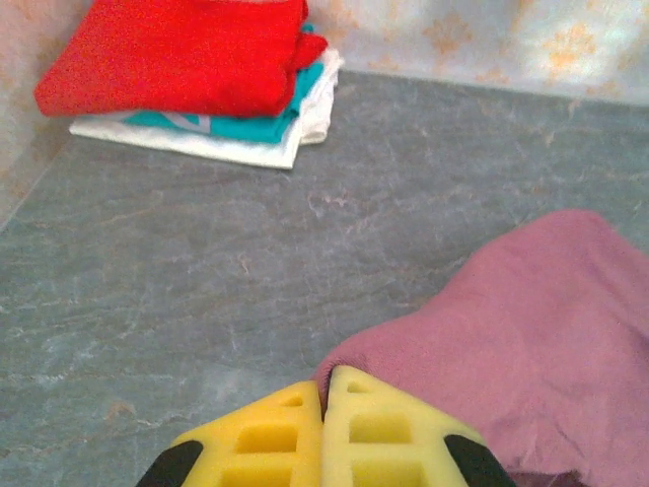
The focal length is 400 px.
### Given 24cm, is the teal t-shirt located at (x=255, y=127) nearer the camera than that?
No.

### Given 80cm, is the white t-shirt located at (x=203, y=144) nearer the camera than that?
Yes.

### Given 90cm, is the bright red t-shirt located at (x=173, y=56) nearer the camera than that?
Yes.

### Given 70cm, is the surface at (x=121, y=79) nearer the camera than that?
Yes.

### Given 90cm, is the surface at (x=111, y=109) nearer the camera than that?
Yes.

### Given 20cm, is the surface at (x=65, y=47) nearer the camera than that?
No.

